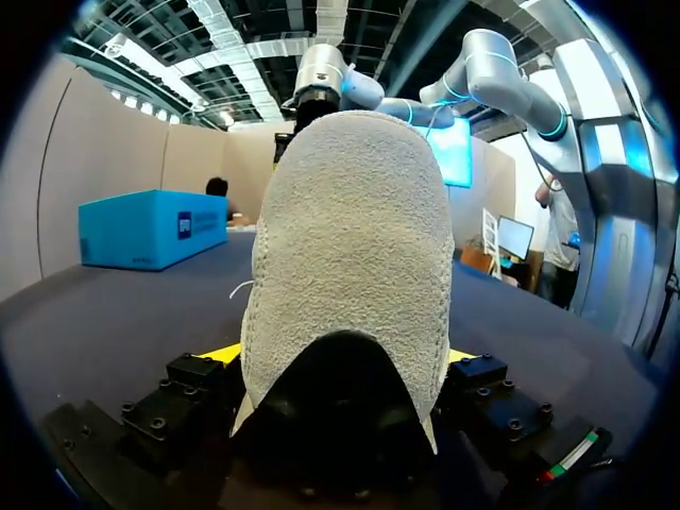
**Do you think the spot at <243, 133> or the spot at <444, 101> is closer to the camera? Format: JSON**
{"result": "spot at <444, 101>"}

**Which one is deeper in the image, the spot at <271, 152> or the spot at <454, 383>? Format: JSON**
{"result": "spot at <271, 152>"}

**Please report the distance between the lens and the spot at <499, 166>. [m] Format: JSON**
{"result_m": 2.07}

